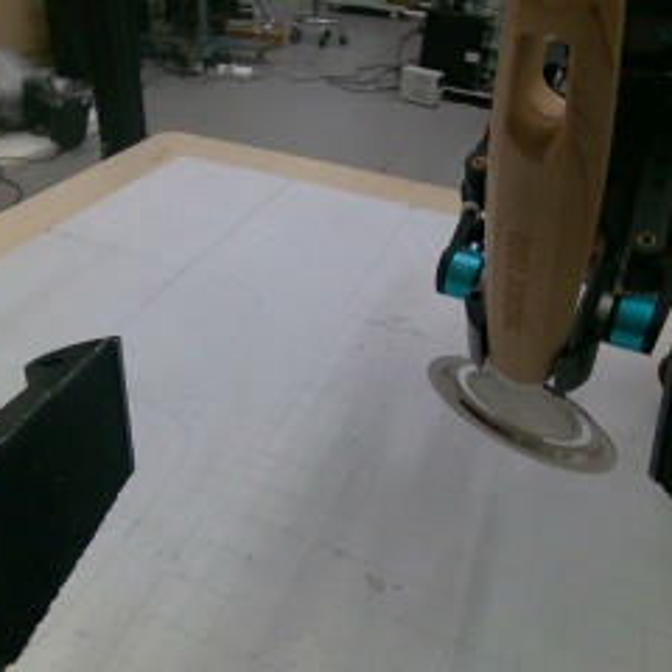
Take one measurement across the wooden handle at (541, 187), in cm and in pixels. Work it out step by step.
Physical span ≈ 2.3 cm
Edges: (488, 182), (599, 194)
Span in pixels = √((599 - 488)² + (194 - 182)²) = 112 px
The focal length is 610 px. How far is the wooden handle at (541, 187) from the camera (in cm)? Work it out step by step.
Distance from the camera = focal length × physical span / span in pixels = 610 × 2.3 / 112 = 12.5 cm
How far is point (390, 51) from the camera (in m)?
3.86
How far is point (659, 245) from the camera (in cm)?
17.6
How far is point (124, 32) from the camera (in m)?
1.27
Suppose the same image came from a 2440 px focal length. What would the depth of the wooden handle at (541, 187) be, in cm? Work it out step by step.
Distance from the camera = focal length × physical span / span in pixels = 2440 × 2.3 / 112 = 50.1 cm
